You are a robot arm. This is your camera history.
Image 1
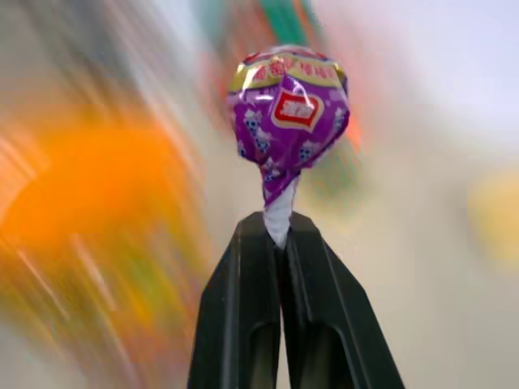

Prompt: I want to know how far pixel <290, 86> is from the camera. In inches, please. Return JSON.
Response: {"answer_in": 2.8}

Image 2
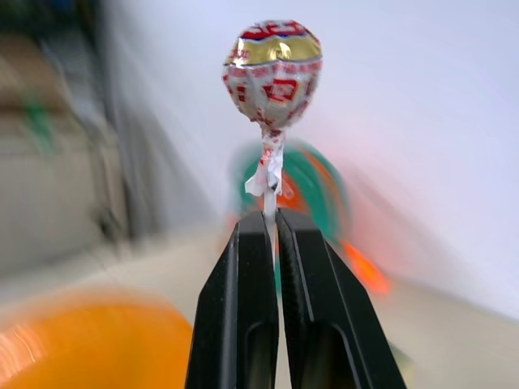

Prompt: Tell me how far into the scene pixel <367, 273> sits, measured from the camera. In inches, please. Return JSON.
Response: {"answer_in": 22.4}

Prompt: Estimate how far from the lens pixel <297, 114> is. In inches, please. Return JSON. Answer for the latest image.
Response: {"answer_in": 4.1}

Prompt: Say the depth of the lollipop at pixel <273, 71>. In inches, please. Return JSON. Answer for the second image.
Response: {"answer_in": 3.7}

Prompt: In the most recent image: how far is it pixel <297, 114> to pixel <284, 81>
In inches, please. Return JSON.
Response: {"answer_in": 0.5}

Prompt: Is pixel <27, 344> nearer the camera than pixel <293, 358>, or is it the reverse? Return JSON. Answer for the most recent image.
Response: {"answer": "pixel <293, 358>"}

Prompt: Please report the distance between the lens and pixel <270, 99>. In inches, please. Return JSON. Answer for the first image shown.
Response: {"answer_in": 2.8}

